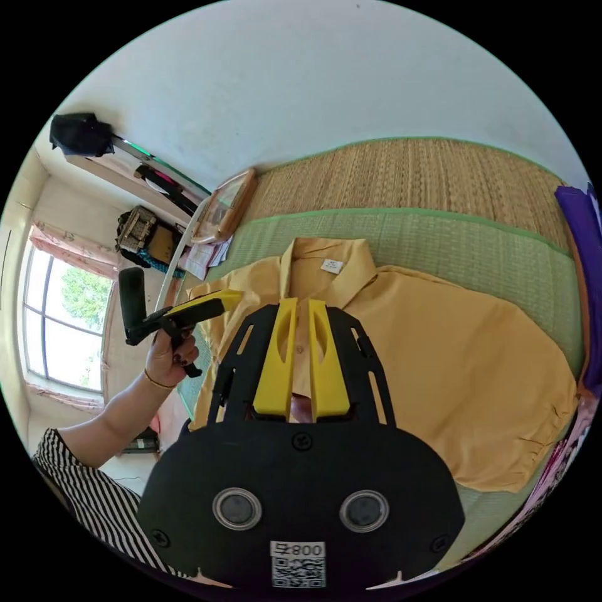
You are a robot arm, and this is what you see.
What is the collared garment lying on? It is lying on a green woven mat.
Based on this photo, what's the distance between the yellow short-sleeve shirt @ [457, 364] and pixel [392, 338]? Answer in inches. 3.6
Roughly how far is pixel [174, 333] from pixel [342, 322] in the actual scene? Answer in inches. 8.9
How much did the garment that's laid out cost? The photo doesn't show what it cost, so I can't tell.
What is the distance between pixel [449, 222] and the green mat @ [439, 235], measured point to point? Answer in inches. 1.3
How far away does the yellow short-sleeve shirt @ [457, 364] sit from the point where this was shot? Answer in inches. 6.2
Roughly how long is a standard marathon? About 42 kilometres
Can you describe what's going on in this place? Someone in a striped top is holding a black and yellow gripper tool over a yellow shirt spread out on woven mats. Another black and yellow gripper is in the foreground. The room has pale walls, and a bright window with curtains is on the left.
